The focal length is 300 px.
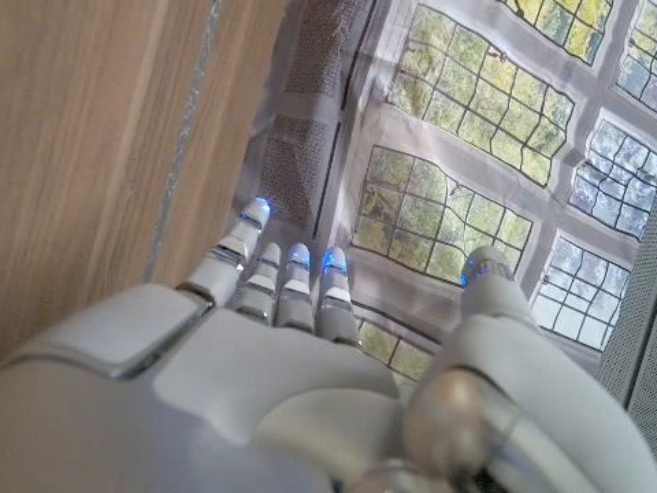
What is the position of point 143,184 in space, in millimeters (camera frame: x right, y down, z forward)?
(-148, -45, 243)

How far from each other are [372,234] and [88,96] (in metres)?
0.438

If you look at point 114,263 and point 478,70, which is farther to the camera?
point 478,70

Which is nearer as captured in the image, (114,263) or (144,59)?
(144,59)

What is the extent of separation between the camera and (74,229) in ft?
0.597

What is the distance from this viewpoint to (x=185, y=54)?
257 mm

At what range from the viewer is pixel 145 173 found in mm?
243

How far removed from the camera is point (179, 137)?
28.6 centimetres

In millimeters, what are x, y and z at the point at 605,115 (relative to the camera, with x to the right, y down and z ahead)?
(535, -232, 598)

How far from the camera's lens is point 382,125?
50.7 centimetres

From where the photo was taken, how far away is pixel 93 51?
16.4 centimetres

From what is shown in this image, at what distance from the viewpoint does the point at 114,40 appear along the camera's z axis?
0.176 m

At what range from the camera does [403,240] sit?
521 mm

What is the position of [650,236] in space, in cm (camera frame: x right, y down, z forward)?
(133.6, -3.7, 126.9)

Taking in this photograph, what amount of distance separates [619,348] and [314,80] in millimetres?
1569

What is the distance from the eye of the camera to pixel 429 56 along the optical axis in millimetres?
510

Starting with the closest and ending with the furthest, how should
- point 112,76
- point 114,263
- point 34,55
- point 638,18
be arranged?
point 34,55
point 112,76
point 114,263
point 638,18

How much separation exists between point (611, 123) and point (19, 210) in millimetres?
858

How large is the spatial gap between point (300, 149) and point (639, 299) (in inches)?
60.40

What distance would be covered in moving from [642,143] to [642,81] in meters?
0.108

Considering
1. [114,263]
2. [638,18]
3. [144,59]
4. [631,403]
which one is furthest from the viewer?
[631,403]

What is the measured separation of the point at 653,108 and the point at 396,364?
2.286 ft

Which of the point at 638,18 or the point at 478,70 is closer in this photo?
the point at 478,70
